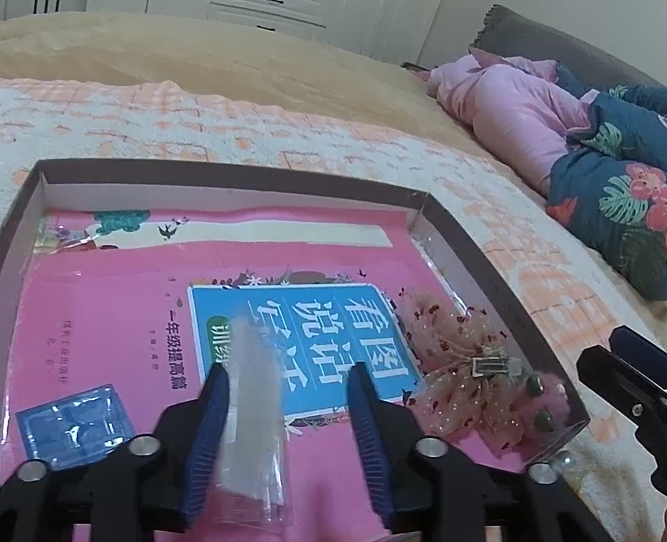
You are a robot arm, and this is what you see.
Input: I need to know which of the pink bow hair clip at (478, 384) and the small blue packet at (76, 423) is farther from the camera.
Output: The pink bow hair clip.
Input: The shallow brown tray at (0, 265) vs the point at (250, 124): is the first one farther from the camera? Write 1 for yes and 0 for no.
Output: 0
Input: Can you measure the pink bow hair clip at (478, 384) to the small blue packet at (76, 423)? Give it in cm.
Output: About 18.8 cm.
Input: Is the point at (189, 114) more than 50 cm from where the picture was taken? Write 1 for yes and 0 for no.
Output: 0
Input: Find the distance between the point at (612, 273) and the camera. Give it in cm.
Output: About 54.2 cm.
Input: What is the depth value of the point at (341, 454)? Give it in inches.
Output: About 6.2 in.
